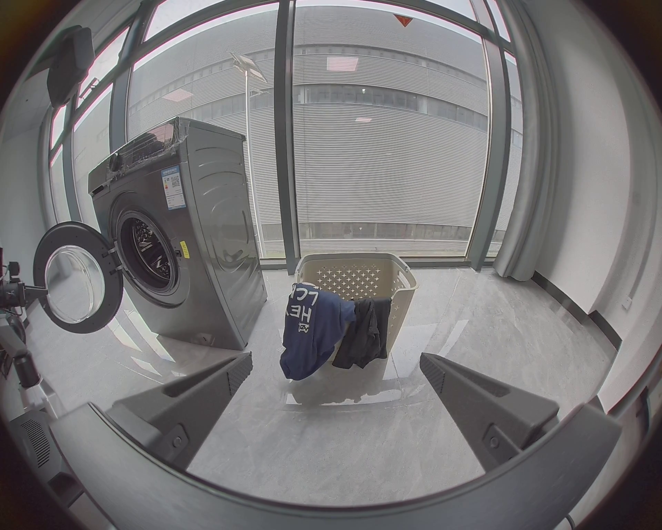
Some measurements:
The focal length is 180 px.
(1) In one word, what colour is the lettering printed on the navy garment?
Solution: White
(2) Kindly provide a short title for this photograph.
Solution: Laundry Awaiting the Wash
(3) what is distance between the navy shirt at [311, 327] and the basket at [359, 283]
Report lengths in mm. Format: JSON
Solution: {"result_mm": 361}
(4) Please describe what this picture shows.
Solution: A wide-angle view from a gripper shows a grey front-loading washing machine with its door open beside a basket with clothes draped over its edge, in front of large windows.
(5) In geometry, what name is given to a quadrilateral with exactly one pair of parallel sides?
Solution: Such a quadrilateral is called a trapezoid, or a trapezium in British English.
